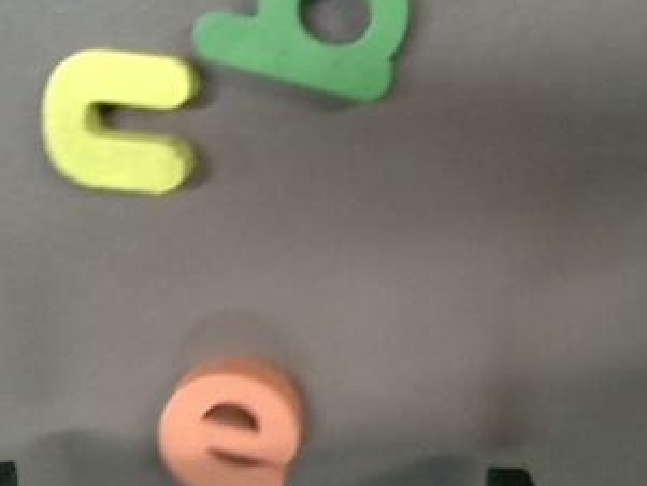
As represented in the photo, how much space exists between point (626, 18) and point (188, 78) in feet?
0.239

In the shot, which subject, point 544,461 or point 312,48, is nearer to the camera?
point 312,48

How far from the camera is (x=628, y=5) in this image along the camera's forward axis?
0.442ft

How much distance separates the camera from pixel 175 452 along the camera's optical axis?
153 millimetres

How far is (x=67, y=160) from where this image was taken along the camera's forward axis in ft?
0.455

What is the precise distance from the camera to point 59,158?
0.139m

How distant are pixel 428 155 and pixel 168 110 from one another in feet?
0.150

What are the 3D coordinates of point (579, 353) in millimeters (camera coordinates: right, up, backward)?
(46, -20, -152)

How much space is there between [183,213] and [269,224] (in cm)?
1.6

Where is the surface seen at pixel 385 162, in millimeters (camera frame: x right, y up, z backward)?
(11, 14, -144)

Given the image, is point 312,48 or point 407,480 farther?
point 407,480

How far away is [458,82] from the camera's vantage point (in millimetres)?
140

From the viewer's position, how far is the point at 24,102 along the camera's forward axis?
0.145m

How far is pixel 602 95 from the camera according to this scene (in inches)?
5.48

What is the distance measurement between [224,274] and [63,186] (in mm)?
33

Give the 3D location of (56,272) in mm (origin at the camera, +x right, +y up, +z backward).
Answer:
(-49, -5, -153)

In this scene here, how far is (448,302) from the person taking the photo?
0.495 feet

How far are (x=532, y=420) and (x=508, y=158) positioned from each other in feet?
0.163

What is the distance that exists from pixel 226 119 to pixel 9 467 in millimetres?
73

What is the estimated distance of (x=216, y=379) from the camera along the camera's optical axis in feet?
0.490
